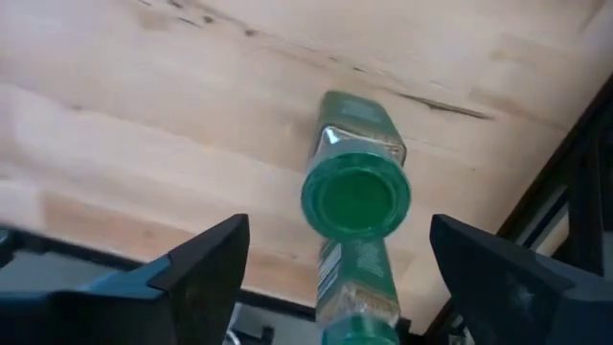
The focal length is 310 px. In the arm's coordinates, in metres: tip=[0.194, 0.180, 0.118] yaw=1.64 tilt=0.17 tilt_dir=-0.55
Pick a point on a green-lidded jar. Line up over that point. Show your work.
Green-lidded jar: pixel (356, 200)
Where the gripper would land: (343, 197)
Offset right in the image ≈ 0.005 m
Offset up in the image ≈ -0.001 m
Image right, in the arm's axes = (cos(yaw), sin(yaw)) = (cos(1.64), sin(1.64)) = (-0.069, 0.998)
Image up, in the arm's axes = (-sin(yaw), cos(yaw)) = (-0.998, -0.069)
Move = offset right · image right + offset up · image up = 0.005 · (-0.069, 0.998) + (-0.001) · (-0.998, -0.069) = (0.001, 0.005) m
Goal = tip + move = (0.194, 0.180) + (0.001, 0.005) = (0.195, 0.185) m
Length of the move = √(0.001² + 0.005²) = 0.005 m
Lined up before the move (within 0.02 m)? 0.005 < 0.02, so yes
